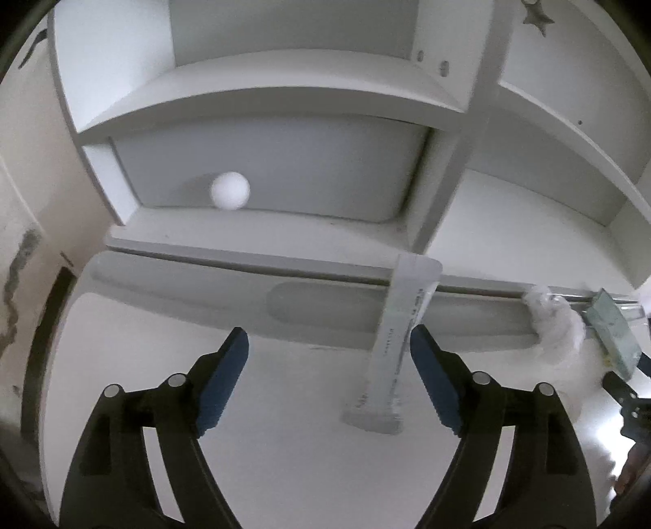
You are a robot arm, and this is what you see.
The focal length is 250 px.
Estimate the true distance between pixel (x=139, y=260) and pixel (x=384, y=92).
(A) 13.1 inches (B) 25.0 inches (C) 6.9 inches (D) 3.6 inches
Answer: C
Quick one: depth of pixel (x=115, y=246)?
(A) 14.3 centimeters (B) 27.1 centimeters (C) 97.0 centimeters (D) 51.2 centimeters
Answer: A
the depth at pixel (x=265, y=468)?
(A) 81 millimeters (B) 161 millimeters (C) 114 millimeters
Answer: A
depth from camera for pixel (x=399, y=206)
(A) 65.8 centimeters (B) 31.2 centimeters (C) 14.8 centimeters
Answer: C
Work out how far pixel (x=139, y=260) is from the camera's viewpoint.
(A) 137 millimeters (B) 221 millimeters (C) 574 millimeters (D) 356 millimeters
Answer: A
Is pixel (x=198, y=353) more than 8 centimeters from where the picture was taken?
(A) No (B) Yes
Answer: B
